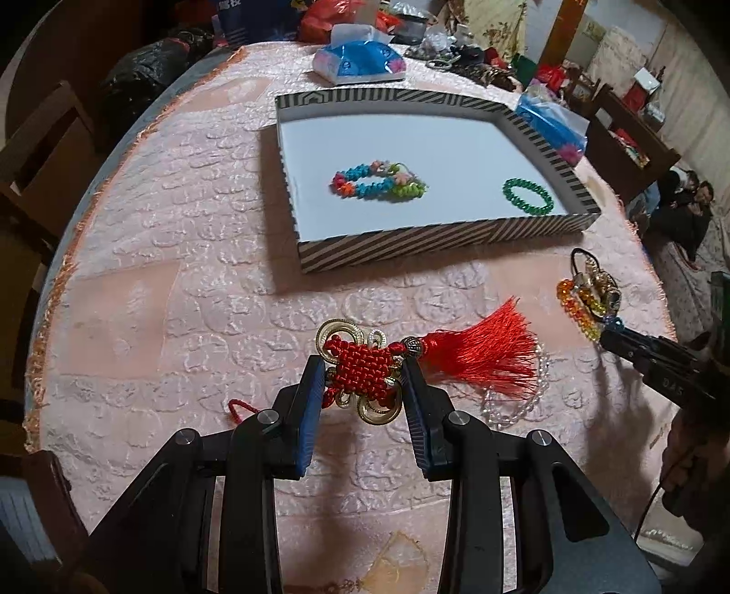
Question: What's the distance from my viewpoint to the spot at pixel <329, 248>? Give it in meters. No need to be exact. Answer in JSON.
Answer: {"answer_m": 0.17}

Question: Compare the depth of the spot at pixel <554, 95> and the spot at pixel <234, 446>; which is closer to the camera? Answer in JSON.
Answer: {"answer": "spot at pixel <234, 446>"}

Question: Does the camera see the spot at pixel <143, 422> from a shorter distance than the spot at pixel <565, 243>? Answer in JSON.
Answer: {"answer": true}

Question: Please report the distance between the lens and the spot at pixel <224, 151>. Give it in meters. No need to be exact. Answer in JSON.
Answer: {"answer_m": 0.25}

